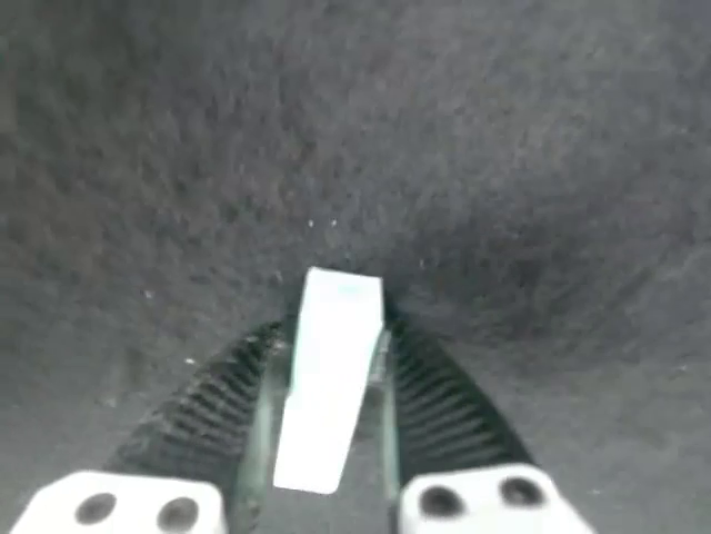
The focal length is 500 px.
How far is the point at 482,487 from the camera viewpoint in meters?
0.079

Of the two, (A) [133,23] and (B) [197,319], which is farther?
(B) [197,319]

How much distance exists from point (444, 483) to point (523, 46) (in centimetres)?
7.3

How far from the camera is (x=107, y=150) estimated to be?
0.101 meters

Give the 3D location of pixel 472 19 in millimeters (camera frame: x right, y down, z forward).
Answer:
(21, -40, 85)

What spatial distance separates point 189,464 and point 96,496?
15 mm

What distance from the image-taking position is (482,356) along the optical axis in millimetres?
124

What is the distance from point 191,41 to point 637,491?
0.165 metres

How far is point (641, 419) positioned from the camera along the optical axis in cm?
13.3

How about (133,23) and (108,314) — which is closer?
(133,23)

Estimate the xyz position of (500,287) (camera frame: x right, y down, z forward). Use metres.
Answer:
(0.034, 0.006, 0.113)

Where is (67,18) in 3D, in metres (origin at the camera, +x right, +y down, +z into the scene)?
(-0.050, -0.042, 0.089)

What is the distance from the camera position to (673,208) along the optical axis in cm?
10.1

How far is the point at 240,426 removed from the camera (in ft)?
0.310

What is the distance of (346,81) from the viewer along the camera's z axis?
0.300 feet

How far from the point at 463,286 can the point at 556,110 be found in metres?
0.041

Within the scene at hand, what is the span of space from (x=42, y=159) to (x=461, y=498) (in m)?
0.101

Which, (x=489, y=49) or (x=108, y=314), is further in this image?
(x=108, y=314)

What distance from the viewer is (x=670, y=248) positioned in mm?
106

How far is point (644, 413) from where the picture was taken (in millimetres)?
131

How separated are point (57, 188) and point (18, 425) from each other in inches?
3.35
